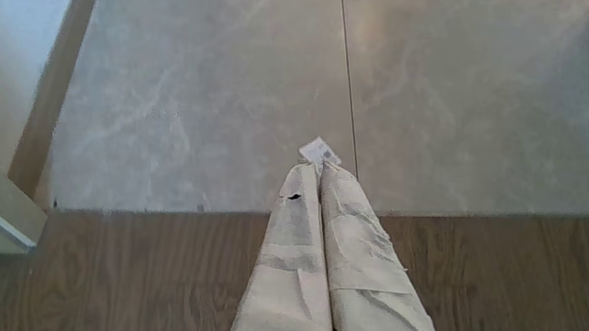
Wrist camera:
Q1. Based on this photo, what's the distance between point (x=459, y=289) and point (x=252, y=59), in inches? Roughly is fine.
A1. About 25 inches.

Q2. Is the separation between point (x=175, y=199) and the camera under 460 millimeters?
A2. no

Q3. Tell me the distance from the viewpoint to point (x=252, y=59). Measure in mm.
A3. 1007 millimeters from the camera.

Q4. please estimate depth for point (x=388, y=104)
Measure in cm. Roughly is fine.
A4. Maybe 94 centimeters.

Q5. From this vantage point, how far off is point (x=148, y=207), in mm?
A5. It's 792 millimeters away.

